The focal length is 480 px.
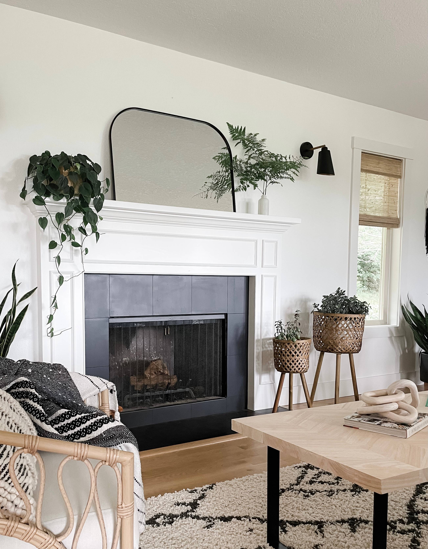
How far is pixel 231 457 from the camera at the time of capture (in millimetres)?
2639

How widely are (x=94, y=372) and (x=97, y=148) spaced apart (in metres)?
1.35

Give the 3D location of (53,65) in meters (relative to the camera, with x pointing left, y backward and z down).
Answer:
(0.93, -2.76, -1.22)

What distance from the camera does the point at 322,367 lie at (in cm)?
387

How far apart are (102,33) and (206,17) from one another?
66 centimetres

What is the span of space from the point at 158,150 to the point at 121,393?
1553mm

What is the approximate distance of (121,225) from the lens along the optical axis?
282 cm

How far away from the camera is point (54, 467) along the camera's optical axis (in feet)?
4.32

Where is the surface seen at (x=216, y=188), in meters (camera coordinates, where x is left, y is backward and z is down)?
(-0.02, -3.25, -0.59)

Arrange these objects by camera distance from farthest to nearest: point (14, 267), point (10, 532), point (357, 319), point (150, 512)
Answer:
point (357, 319) → point (14, 267) → point (150, 512) → point (10, 532)

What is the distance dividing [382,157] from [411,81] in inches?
30.5

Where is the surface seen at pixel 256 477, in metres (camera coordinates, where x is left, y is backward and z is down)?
(-0.21, -2.35, 1.00)

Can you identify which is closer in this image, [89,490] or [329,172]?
[89,490]

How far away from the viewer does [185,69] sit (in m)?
3.21

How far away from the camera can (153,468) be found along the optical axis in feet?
8.13

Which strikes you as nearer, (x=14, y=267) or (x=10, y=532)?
(x=10, y=532)

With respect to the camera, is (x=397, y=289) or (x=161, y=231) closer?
(x=161, y=231)

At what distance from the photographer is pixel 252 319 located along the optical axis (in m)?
3.36

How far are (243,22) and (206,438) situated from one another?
2.50m

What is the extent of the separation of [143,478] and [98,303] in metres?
1.02

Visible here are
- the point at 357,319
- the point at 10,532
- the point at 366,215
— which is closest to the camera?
the point at 10,532

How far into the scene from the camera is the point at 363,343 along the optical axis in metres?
4.10

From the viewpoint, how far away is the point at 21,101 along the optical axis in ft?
8.79
